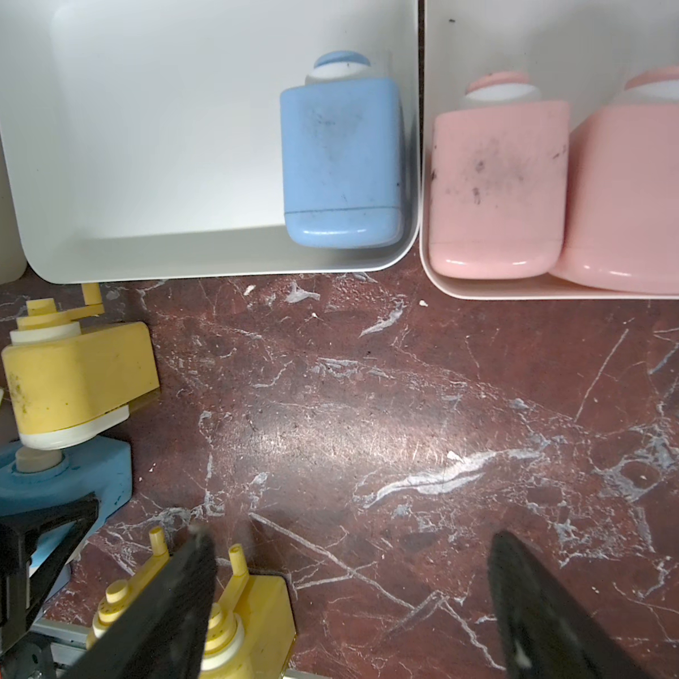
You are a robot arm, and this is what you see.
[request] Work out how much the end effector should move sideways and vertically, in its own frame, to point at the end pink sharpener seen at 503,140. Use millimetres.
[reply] right: 59 mm; up: 85 mm
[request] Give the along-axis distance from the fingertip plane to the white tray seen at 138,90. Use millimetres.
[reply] about 241 mm
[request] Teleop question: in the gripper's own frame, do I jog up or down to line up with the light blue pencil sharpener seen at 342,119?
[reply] up
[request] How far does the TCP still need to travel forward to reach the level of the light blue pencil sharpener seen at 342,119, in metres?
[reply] about 0.120 m
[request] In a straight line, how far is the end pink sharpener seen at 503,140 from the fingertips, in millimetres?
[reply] about 147 mm
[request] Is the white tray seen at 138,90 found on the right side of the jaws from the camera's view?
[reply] no
